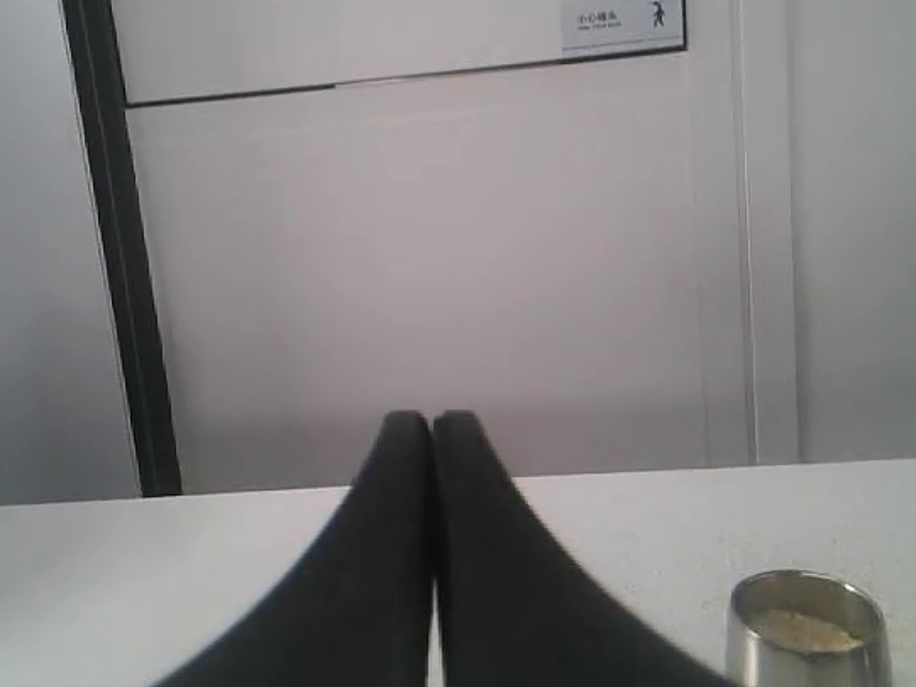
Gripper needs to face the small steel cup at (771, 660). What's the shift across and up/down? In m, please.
Right: 0.154 metres and down: 0.227 metres.
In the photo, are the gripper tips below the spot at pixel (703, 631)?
No.
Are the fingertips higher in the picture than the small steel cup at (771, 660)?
Yes.
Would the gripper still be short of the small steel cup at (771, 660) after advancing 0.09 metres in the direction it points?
Yes.
